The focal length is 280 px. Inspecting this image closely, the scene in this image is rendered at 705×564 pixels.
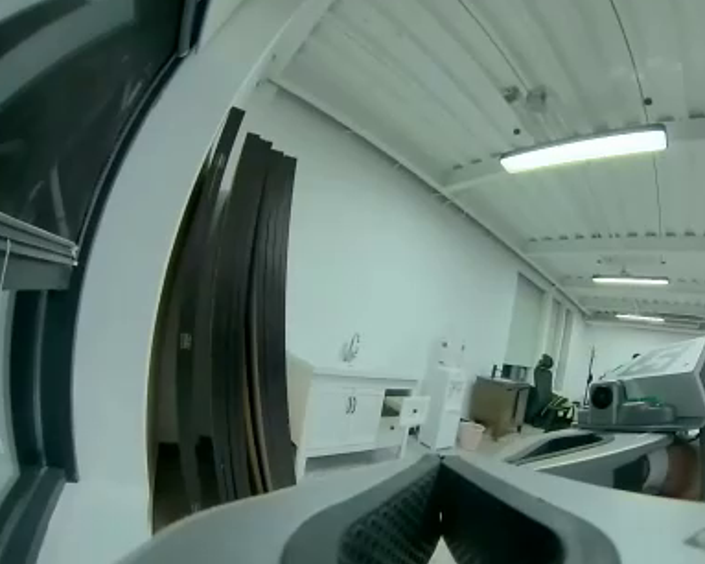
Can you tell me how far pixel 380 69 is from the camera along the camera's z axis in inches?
73.41

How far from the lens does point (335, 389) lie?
5.865ft

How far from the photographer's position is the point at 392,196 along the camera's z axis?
8.955ft

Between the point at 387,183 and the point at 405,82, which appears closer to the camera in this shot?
the point at 405,82

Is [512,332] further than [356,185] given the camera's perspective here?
Yes

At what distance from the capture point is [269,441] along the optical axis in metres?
1.14

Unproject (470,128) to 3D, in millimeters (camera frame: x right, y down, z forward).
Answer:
(913, -1339, 2098)

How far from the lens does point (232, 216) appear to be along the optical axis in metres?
1.15

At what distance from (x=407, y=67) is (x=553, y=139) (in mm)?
1252

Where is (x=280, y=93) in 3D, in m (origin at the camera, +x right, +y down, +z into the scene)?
(-0.653, -1.547, 2.192)

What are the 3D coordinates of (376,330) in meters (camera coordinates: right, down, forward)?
(0.211, 0.446, 2.539)

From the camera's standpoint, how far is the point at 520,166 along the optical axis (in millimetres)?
1820

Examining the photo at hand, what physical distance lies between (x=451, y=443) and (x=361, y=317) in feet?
5.26

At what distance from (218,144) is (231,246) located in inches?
15.04

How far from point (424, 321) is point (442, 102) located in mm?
2048

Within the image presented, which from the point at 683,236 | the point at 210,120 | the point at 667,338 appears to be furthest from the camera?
the point at 667,338

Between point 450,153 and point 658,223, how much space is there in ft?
8.20

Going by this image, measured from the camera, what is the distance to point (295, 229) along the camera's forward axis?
88.60 inches

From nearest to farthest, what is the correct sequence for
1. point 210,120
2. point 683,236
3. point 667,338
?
point 210,120
point 683,236
point 667,338

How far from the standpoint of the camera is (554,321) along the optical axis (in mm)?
3994

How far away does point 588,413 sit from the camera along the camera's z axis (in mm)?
138

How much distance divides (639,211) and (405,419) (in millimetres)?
3190

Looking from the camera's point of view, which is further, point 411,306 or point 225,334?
point 411,306
